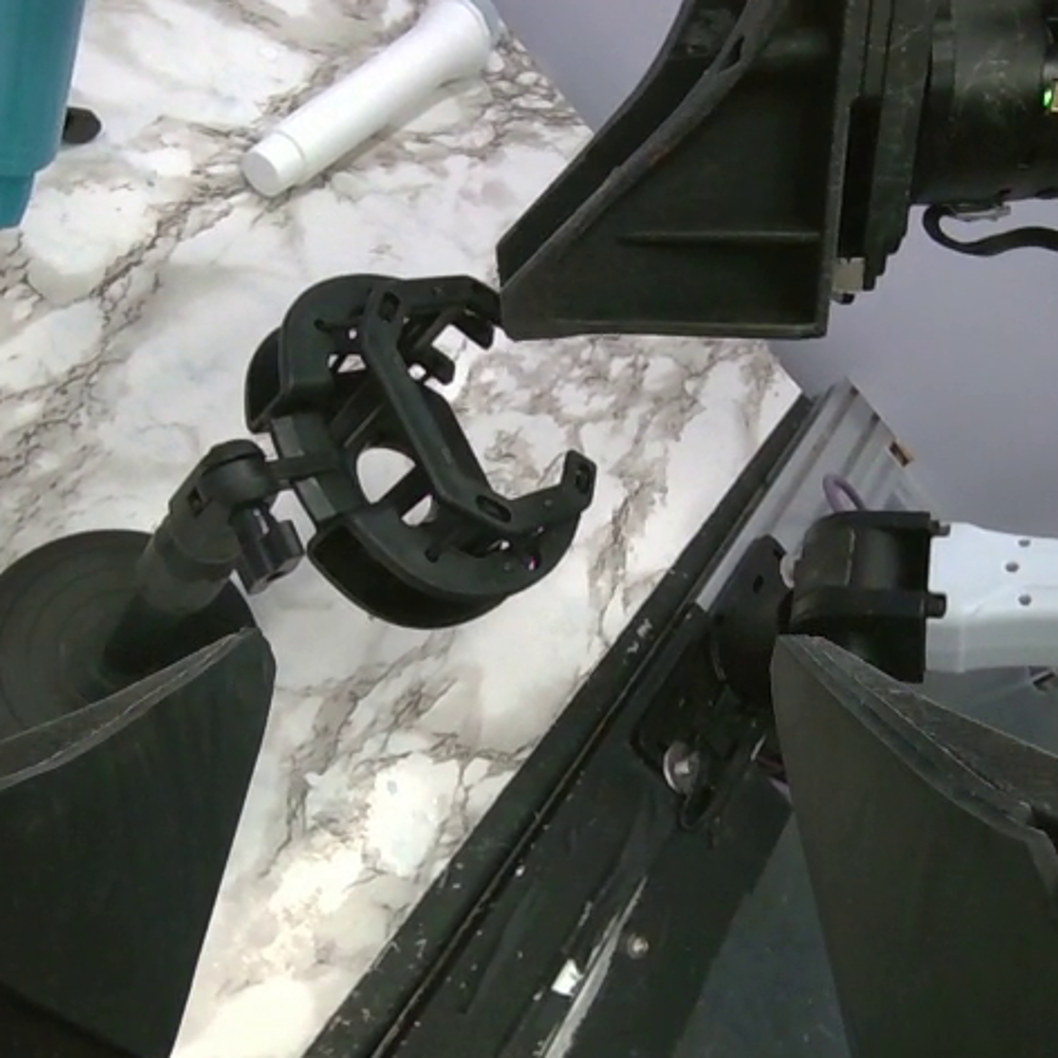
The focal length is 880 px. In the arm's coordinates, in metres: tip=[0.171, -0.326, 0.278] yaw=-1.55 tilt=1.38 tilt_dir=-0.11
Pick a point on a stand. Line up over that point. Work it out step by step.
Stand: at (97, 610)
Going straight down, the gripper lands at: (181, 849)
Gap right in the picture ≈ -0.051 m
Gap up in the picture ≈ 0.084 m
Picture right, in the arm's axes = (cos(yaw), sin(yaw)) = (cos(-1.55), sin(-1.55)) = (0.021, -1.000)
Picture up, in the arm's axes = (-sin(yaw), cos(yaw)) = (1.000, 0.021)
Move = gap right × picture right + gap up × picture up = -0.051 × (0.021, -1.000) + 0.084 × (1.000, 0.021) = (0.083, 0.053) m
Goal = tip + move = (0.171, -0.326) + (0.083, 0.053) = (0.254, -0.273) m
Length of the move = √(0.083² + 0.053²) = 0.098 m
Lined up before the move (within 0.02 m)? 0.098 ≥ 0.02, so no
